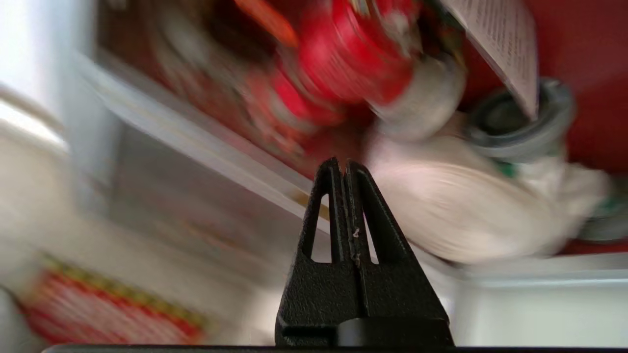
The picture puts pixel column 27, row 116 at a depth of 827 mm.
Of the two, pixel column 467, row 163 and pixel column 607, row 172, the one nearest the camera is pixel column 467, row 163.
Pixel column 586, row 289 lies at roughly 406 mm from the camera.
